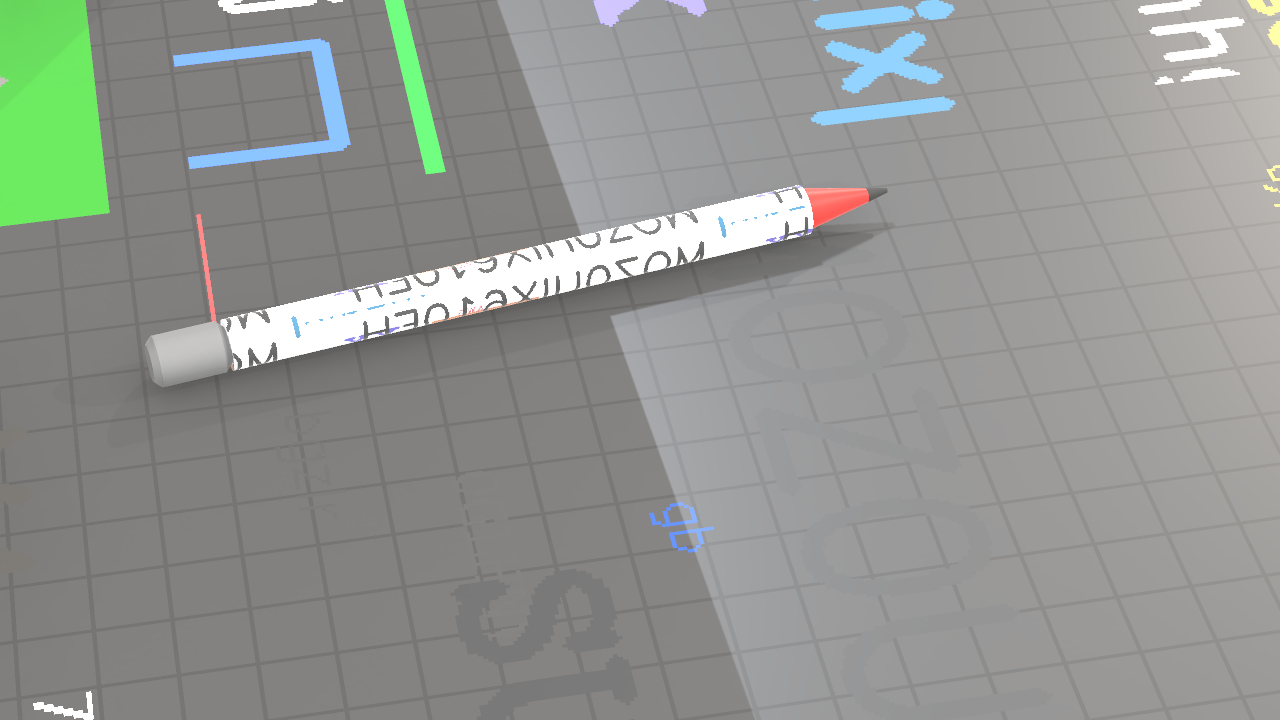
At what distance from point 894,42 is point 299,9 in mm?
95

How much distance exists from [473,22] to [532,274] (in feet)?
0.235

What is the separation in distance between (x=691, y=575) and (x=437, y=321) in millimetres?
61

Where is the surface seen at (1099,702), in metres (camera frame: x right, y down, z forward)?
(0.057, 0.042, 0.398)

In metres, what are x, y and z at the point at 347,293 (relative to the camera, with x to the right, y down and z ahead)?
(-0.041, -0.009, 0.448)

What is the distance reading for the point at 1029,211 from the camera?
47.3 centimetres

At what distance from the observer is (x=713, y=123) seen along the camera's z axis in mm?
489

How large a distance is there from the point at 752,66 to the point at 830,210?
1.71 inches

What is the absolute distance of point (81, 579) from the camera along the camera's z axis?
41.6cm

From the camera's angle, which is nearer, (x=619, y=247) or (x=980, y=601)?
(x=980, y=601)

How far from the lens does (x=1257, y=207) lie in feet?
1.552

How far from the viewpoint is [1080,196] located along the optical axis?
47.5cm

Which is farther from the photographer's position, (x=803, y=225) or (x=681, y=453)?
(x=803, y=225)

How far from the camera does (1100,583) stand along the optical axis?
414 millimetres

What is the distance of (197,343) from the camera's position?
0.441 meters

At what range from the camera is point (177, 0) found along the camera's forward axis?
51.5cm

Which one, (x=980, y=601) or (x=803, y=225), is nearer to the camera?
(x=980, y=601)

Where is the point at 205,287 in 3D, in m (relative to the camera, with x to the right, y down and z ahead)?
(-0.062, -0.010, 0.460)

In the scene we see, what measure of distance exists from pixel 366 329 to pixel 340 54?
0.072 m

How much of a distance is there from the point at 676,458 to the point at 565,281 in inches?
1.44

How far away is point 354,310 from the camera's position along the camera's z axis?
1.464ft
